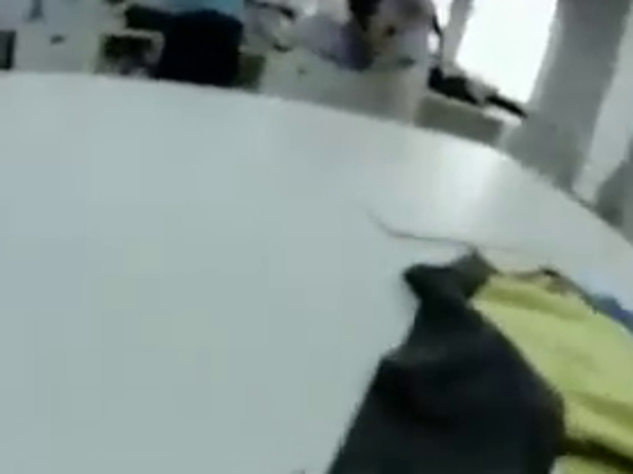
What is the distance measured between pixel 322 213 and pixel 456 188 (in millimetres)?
337

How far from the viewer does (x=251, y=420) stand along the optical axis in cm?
21.5

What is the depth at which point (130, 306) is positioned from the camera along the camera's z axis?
0.862 ft

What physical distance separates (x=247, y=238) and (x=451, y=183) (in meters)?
0.466

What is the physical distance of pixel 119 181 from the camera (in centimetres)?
41.7

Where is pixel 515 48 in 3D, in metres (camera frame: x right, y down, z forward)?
(2.163, -2.039, 4.613)

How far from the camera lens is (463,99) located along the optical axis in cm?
272.5

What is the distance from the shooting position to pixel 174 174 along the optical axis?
18.17 inches

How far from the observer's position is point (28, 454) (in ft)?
0.512

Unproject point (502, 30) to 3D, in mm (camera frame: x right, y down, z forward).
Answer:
(2108, -2322, 4789)

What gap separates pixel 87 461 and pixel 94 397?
0.037m

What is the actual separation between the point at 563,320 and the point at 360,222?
22.1 cm

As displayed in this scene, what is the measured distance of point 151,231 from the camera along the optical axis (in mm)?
347

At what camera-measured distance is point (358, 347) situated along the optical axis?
292mm

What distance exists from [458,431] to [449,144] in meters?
0.928

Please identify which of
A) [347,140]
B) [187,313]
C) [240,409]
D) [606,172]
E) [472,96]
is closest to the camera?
[240,409]

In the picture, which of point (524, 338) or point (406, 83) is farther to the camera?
point (406, 83)

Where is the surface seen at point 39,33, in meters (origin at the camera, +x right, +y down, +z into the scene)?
(-1.132, -0.917, 1.694)

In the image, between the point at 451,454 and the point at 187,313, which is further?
the point at 187,313

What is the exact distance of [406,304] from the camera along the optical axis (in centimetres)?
35.7

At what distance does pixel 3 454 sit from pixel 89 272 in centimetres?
14.6

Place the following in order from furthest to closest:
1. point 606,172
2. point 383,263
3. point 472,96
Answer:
point 606,172 → point 472,96 → point 383,263

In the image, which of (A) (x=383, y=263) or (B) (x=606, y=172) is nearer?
(A) (x=383, y=263)
